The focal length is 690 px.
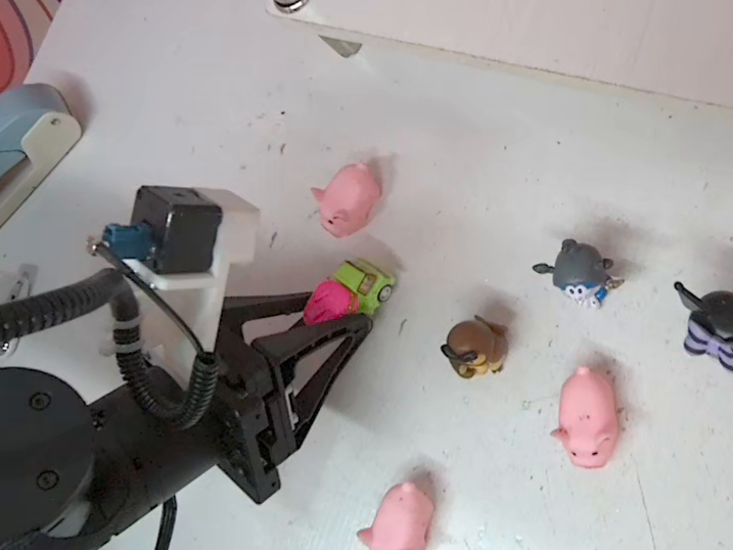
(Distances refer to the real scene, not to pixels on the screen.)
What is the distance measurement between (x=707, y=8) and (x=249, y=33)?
374 mm

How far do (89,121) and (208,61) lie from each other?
0.122 metres

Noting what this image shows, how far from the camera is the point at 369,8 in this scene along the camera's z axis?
43.6cm

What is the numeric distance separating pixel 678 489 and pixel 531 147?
0.693ft

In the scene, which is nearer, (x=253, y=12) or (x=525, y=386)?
(x=525, y=386)

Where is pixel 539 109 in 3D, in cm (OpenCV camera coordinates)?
(11.3, -10.1, 43.2)

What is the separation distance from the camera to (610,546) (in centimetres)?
36.1

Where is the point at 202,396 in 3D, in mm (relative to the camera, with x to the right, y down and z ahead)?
(-69, 50, 352)

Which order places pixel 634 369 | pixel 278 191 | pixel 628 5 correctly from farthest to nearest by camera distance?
pixel 278 191
pixel 634 369
pixel 628 5

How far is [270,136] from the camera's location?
54.6cm

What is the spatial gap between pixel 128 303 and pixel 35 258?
36.2cm

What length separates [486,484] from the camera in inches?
15.96

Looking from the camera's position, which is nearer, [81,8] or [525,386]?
[525,386]

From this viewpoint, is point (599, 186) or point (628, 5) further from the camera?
point (599, 186)

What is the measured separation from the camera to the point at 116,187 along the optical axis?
61.9 cm

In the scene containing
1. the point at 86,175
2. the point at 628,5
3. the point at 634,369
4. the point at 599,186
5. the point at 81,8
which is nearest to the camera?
the point at 628,5

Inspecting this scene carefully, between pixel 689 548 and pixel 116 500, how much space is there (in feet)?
0.891

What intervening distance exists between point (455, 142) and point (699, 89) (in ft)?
0.593

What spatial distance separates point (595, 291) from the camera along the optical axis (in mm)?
384

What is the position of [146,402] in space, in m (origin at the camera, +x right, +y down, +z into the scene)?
(-0.091, 0.051, 0.351)

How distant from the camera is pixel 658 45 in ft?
1.084

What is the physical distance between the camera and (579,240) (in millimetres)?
401

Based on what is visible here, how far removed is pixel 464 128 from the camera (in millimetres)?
460
